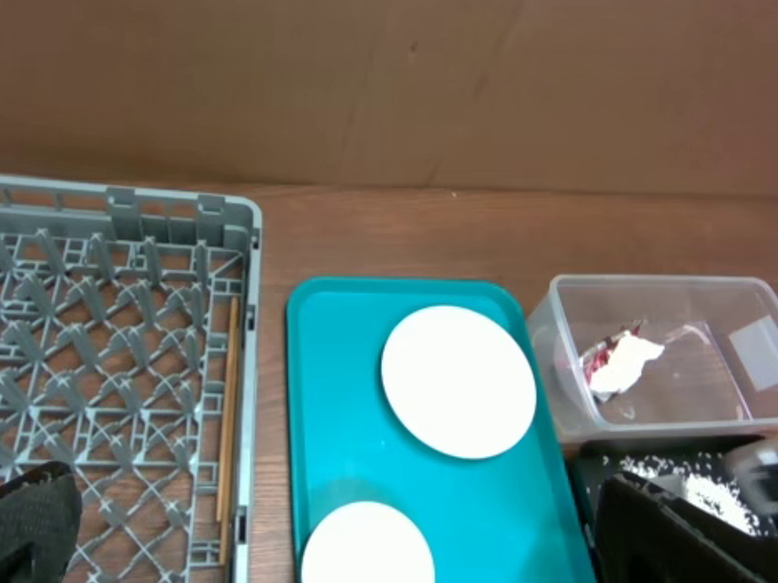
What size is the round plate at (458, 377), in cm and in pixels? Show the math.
Actual size ≈ 18.0 cm
Edges: (458, 307), (458, 457)
Apparent size = 457 - 307 = 150 px
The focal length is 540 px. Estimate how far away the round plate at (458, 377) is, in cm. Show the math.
Depth = focal length * actual size / apparent size = 540 * 18.0 / 150 = 64.8 cm
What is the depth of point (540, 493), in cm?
59.0
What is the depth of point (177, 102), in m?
0.605
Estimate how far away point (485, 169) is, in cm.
77.4
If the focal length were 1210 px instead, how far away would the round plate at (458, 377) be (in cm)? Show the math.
Depth = focal length * actual size / apparent size = 1210 * 18.0 / 150 = 145.2 cm
